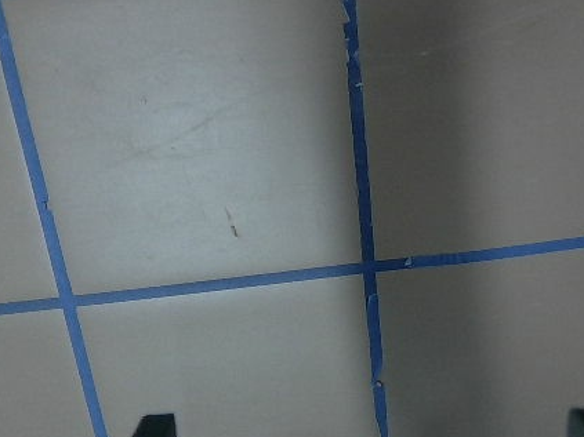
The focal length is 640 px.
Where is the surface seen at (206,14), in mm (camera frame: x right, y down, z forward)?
(-59, -141, 439)

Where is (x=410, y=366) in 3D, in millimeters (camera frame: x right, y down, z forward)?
(101, 126, 547)

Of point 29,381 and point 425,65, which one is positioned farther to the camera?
point 29,381

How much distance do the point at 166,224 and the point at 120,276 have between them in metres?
0.06

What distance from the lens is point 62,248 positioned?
501 millimetres

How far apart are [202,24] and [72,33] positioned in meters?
0.09

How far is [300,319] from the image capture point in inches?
20.78

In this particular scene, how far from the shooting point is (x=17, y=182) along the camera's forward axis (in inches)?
18.91

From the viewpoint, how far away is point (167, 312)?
0.52m

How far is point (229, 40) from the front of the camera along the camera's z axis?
445 mm

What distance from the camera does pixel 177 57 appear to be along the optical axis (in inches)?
17.68

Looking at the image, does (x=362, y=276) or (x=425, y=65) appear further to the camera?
(x=362, y=276)

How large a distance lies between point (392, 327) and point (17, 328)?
303mm

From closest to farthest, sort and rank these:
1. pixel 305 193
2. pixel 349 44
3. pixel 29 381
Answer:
pixel 349 44 → pixel 305 193 → pixel 29 381

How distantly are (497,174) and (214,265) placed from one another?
0.23 metres

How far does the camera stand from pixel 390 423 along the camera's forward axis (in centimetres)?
56.8

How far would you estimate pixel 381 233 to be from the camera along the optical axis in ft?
1.64

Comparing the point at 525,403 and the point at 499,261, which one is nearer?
the point at 499,261

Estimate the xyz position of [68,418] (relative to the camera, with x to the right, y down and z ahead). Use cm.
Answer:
(-18.9, 17.0, 55.8)

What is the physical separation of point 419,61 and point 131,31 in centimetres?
20.2

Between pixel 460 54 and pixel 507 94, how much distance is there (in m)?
0.05

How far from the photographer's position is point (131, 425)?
56.2cm

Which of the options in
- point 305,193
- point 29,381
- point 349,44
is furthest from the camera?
point 29,381
